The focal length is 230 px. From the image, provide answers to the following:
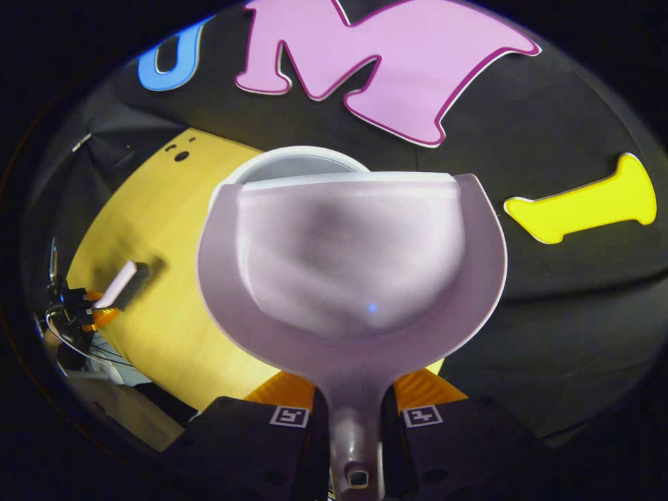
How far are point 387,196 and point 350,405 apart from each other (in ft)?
0.51

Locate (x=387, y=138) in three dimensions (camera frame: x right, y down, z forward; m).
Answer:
(0.080, -0.199, 0.299)

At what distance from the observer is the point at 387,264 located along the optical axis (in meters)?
0.16

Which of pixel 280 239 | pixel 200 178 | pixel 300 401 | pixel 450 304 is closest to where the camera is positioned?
pixel 300 401

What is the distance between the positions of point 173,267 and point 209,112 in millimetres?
492

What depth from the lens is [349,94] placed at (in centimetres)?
24.2

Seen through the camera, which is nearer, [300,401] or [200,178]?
[300,401]

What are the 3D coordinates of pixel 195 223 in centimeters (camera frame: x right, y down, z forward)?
(-34.3, -7.8, 46.9)

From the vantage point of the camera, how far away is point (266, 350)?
0.383 feet

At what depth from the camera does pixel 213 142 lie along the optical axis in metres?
0.60

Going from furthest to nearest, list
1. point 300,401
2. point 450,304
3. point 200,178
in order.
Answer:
point 200,178 → point 450,304 → point 300,401

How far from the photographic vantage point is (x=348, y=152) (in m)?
0.39

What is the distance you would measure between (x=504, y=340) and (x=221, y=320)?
2.377ft

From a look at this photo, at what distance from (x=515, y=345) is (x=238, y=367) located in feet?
2.40

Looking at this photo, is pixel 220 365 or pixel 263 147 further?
pixel 263 147

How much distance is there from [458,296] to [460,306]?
0.01 meters

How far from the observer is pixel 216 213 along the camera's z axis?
0.16 meters

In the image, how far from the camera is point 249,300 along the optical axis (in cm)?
15.3

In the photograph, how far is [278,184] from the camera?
6.68 inches

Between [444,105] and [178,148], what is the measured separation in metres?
0.81

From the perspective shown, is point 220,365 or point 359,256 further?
point 220,365

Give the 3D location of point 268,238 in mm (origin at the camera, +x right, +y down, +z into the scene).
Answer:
(-52, -11, 170)

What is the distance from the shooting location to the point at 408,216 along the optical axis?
16.0 cm
